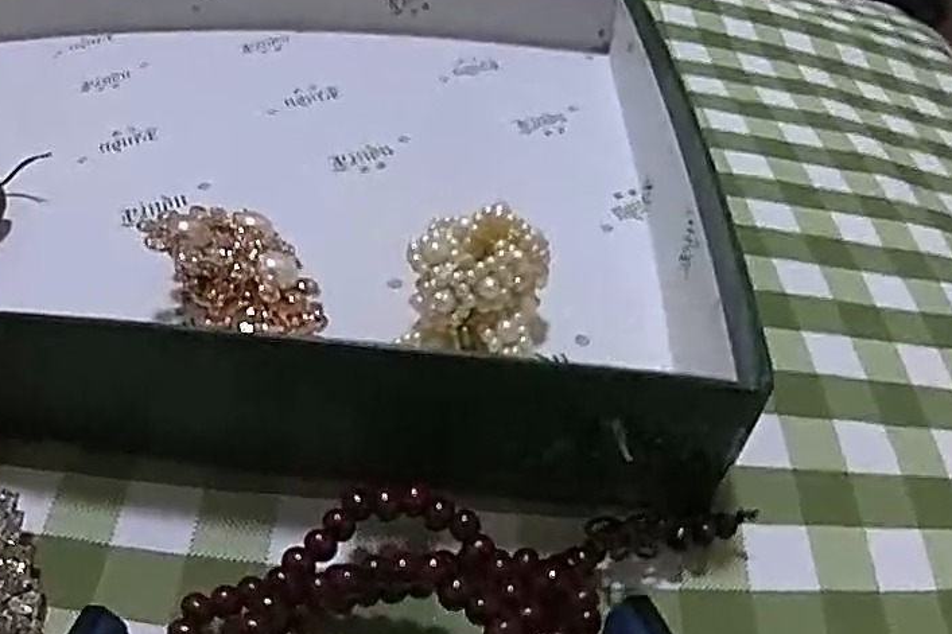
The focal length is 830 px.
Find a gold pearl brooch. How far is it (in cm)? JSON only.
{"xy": [482, 267], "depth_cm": 15.5}
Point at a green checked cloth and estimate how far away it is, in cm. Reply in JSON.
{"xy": [945, 618], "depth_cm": 12.6}
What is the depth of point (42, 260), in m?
0.20
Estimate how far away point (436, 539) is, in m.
0.14
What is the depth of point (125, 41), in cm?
28.9
